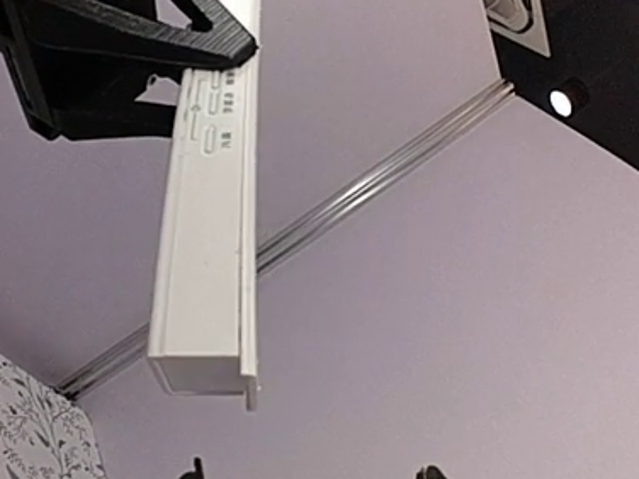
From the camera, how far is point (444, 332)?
0.771 meters

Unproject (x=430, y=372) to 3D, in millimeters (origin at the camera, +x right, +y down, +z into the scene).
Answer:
(147, 177, 744)

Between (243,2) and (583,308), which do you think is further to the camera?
(583,308)

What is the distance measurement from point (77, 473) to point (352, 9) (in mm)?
779

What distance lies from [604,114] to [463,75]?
2634 mm

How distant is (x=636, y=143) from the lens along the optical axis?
3.024 metres

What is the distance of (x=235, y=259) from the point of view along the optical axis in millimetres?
138

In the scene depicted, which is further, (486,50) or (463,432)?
(486,50)

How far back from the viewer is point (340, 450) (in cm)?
72.0

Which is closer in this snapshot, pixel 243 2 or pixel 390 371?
pixel 243 2

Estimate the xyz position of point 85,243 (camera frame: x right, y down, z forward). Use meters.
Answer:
(-0.341, 0.009, 0.802)

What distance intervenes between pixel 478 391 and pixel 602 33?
2.764 meters

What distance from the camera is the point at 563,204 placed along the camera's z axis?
819 mm

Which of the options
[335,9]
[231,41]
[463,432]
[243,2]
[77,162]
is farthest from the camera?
[335,9]

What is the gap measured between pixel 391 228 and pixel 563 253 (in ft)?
0.903

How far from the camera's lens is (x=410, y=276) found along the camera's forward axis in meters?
0.851

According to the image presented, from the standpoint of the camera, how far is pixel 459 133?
98.0 centimetres

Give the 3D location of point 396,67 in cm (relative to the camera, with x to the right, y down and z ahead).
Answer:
(12.3, -26.9, 87.7)

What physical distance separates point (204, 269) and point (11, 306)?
31.51 inches

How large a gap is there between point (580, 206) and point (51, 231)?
0.769 m

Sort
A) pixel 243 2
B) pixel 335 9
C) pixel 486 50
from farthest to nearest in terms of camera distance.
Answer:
pixel 486 50, pixel 335 9, pixel 243 2

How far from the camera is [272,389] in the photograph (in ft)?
2.674

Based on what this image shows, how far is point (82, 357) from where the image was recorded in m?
0.922
